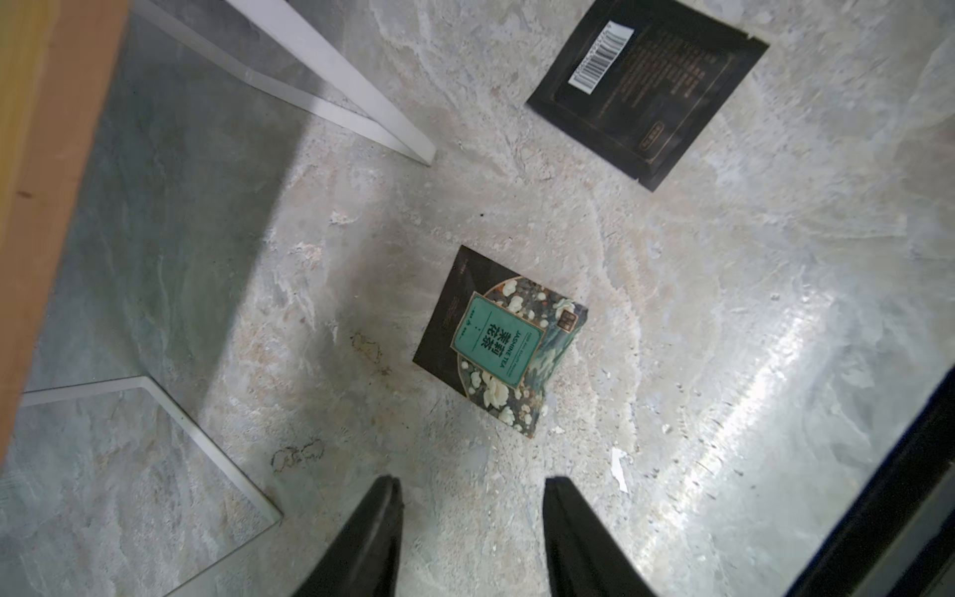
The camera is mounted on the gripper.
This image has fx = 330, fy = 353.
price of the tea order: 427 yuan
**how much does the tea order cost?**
the tea order costs 427 yuan.

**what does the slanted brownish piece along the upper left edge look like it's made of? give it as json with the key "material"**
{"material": "wood"}

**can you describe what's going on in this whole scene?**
two dark sachets are lying on a grey, marble-look surface, one showing a floral front with a green jasmine tea label and the other showing its back with a barcode. two dark gripper fingers reach in from the bottom, and there's a wooden edge at the left with thin white bars nearby.

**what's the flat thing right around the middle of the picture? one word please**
sachet

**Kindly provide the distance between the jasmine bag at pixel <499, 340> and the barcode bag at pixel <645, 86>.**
15.4 centimetres.

